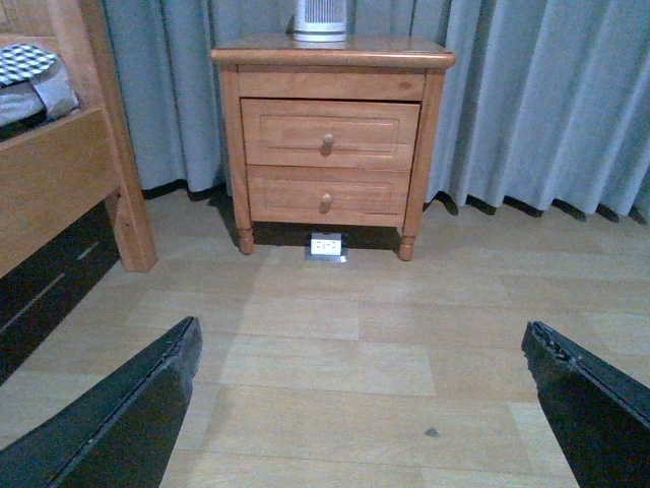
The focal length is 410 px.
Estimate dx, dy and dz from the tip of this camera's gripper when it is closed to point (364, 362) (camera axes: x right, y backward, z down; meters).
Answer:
(0.067, -0.674, 0.194)

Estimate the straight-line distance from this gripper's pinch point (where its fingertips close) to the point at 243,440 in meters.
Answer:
0.61

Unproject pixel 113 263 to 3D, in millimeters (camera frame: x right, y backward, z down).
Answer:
(-544, -1037, 36)

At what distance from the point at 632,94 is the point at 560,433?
51.77 inches

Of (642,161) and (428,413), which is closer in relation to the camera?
(428,413)

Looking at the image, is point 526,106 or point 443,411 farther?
point 526,106

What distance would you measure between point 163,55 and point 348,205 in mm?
682

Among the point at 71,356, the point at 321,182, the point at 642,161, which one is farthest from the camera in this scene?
the point at 642,161

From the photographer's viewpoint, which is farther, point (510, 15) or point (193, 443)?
point (510, 15)

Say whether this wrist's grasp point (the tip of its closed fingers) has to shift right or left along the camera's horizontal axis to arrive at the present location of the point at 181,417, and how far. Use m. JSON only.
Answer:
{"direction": "left", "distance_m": 0.041}

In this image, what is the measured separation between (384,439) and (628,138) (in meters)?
1.15

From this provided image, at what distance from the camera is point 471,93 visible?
109.3 centimetres

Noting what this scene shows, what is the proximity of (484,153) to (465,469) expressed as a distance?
91.1 centimetres

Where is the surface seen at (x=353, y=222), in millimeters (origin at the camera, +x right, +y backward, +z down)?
(71, -985, -67)

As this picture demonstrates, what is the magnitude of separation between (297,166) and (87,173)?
1.367 feet

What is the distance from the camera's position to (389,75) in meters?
0.81

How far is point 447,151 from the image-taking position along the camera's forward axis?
121.4 cm

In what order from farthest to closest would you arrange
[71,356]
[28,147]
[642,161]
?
[642,161] → [71,356] → [28,147]

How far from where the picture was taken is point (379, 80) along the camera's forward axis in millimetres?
818

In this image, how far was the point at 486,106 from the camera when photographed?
1128 mm

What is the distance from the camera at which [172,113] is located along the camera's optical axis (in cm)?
120.3

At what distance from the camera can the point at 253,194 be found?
3.150 feet

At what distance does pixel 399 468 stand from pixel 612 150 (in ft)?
3.58

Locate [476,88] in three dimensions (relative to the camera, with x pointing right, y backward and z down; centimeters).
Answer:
(40.6, -107.5, -42.9)

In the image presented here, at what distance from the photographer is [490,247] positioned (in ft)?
3.73

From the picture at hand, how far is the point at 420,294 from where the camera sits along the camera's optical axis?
0.96 meters

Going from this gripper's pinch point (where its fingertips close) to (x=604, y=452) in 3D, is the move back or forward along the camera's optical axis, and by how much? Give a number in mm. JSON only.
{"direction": "back", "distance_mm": 25}
